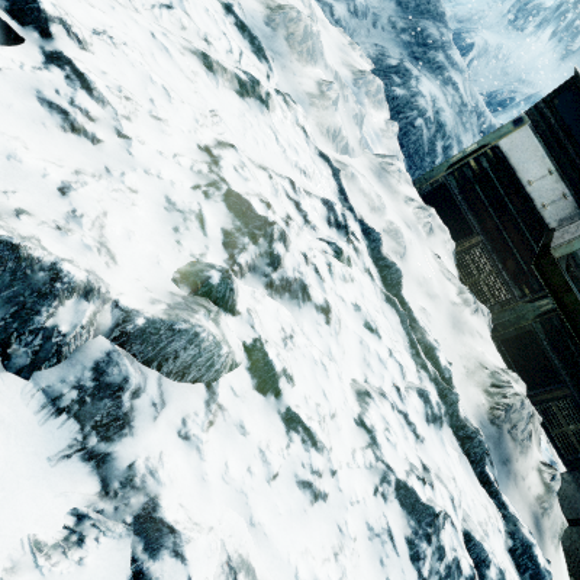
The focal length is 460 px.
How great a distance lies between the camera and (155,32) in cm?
388

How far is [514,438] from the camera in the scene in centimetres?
748

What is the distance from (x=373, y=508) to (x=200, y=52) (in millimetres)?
4356

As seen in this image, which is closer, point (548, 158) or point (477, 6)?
point (548, 158)

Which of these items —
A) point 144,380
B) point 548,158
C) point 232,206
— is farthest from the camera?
point 548,158

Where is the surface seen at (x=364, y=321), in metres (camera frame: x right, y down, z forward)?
(0.72, 0.30, 4.69)

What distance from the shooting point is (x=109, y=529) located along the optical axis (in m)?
1.59

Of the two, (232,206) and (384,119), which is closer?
(232,206)

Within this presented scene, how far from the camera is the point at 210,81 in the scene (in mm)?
4657

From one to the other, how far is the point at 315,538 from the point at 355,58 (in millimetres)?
13683

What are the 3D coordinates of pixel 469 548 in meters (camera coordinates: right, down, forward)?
(1.49, 2.18, 4.14)

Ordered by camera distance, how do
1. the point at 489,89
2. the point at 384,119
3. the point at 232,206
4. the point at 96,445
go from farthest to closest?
the point at 489,89, the point at 384,119, the point at 232,206, the point at 96,445

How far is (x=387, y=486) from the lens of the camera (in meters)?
3.22

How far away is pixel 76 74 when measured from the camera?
237 centimetres

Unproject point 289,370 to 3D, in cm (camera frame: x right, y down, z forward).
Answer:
(-2, 47, 278)

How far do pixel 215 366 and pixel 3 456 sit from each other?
0.95 meters

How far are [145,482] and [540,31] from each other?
118ft

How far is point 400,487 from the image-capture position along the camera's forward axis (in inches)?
129

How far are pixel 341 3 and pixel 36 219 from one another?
15.4m

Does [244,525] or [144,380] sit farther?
[244,525]

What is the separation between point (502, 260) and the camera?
10215mm

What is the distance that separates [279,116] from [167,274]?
168 inches

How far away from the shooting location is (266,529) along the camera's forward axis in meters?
2.17
